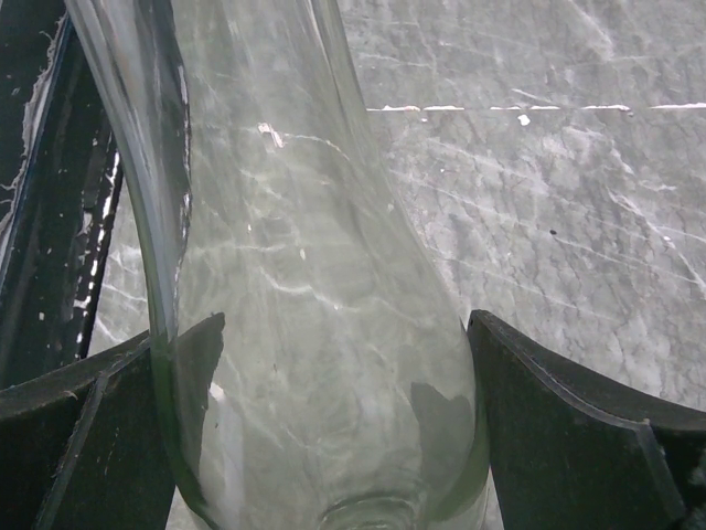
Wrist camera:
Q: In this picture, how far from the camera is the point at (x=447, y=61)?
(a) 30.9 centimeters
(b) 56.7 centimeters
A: (a)
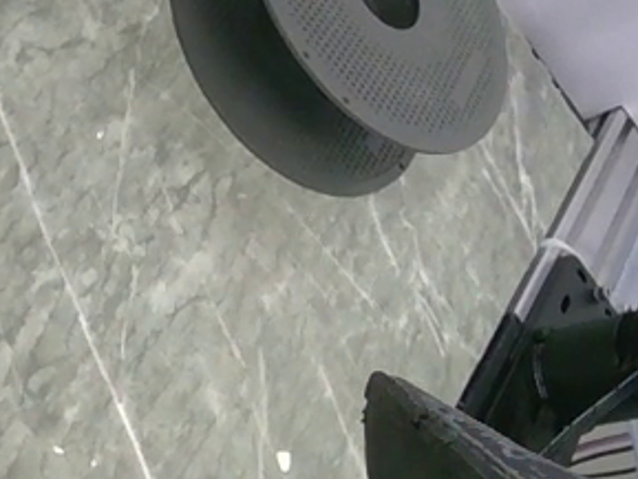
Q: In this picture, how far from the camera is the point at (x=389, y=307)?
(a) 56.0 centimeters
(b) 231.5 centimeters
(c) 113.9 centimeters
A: (a)
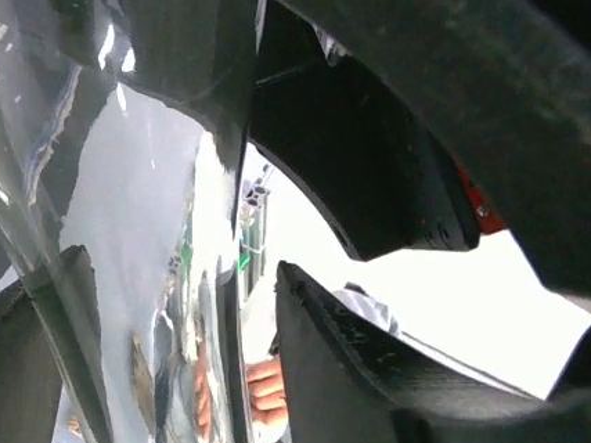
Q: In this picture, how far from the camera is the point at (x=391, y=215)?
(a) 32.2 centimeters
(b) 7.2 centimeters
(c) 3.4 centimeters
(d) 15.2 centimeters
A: (d)
